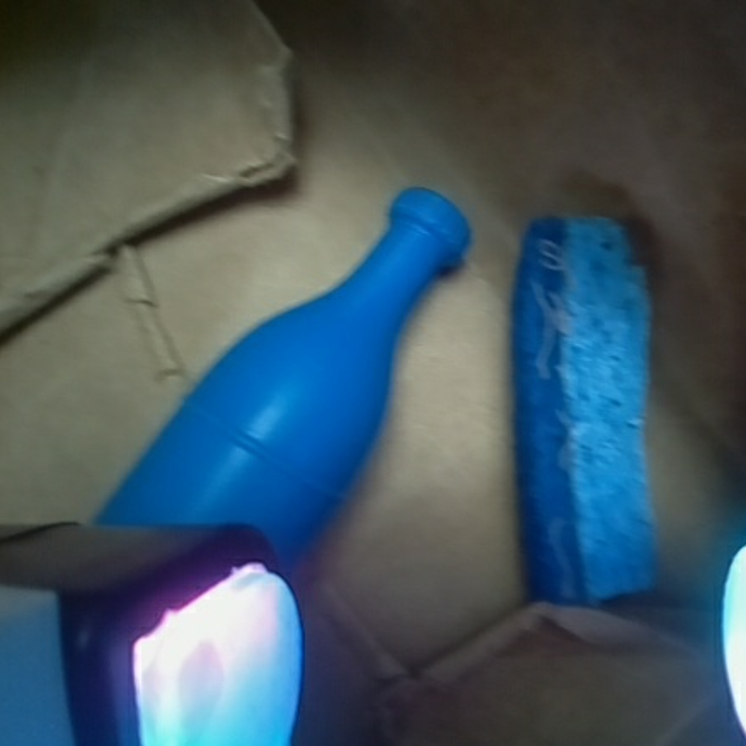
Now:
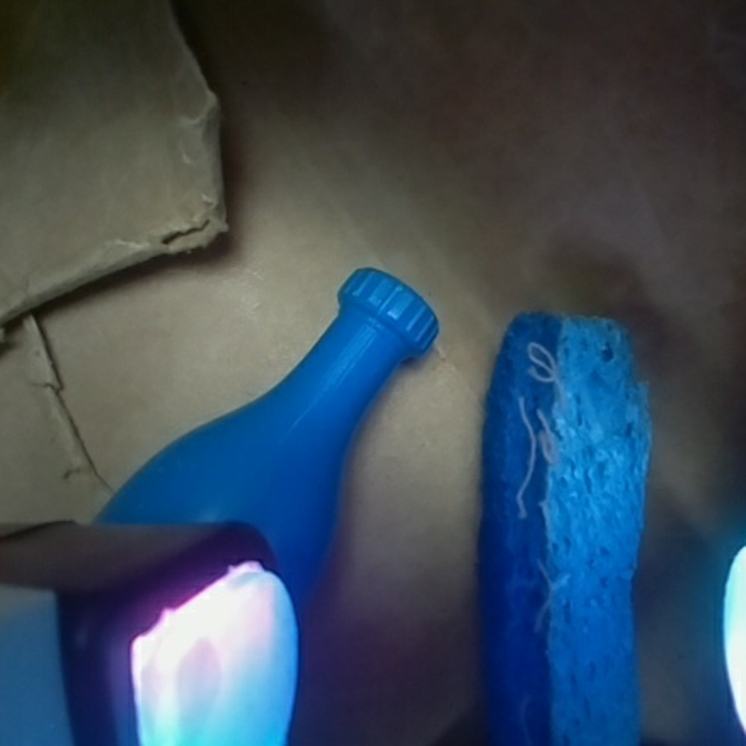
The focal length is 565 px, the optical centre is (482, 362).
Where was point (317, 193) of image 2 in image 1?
[364, 137]
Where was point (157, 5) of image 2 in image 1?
out of view
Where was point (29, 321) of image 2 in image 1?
[125, 249]
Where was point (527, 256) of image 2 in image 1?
[543, 184]
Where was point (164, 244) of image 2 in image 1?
[244, 177]
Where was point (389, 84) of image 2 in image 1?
[421, 44]
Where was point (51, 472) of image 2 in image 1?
[148, 375]
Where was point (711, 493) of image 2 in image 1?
[709, 383]
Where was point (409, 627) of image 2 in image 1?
[455, 500]
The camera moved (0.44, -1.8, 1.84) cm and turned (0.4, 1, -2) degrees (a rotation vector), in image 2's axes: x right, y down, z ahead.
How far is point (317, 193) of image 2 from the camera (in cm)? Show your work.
In image 1: (364, 137)
Lens distortion: small
With the camera's turn undone = (364, 137) rotated by (-0.4, -1, 2) degrees = (362, 137)
Parallax in y = 137 - 193 = -56 px
Pixels from centre = 137 - 362 = -225 px
Depth = (focal length × move down - pixels from centre × move ahead) / parallax = (565 × (-1.8) - (-225) × 1.84) / (-56) = (-1017 - (-414)) / (-56) = -603 / (-56) = 10.8 cm
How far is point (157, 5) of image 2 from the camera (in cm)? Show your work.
In image 1: out of view, so can't triangulate
Estimated depth ≈ 9.9 cm
